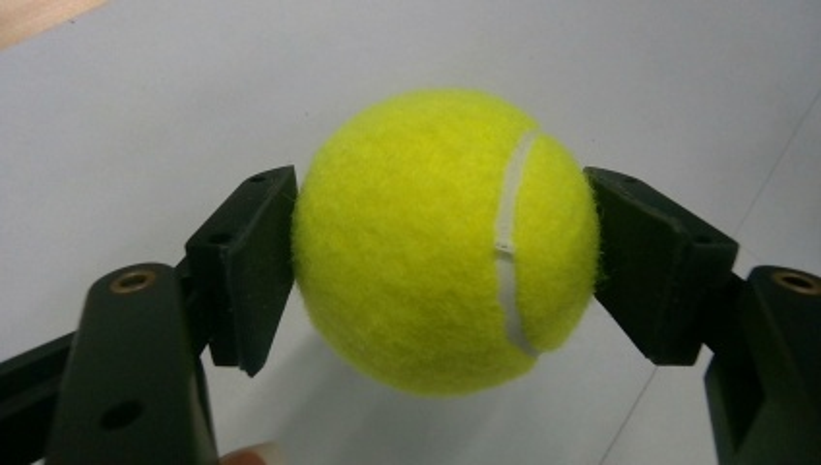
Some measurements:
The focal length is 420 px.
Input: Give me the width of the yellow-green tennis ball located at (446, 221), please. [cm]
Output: Somewhere near 6.7 cm.
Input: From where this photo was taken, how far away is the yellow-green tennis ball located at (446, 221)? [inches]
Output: It's 3.0 in away.
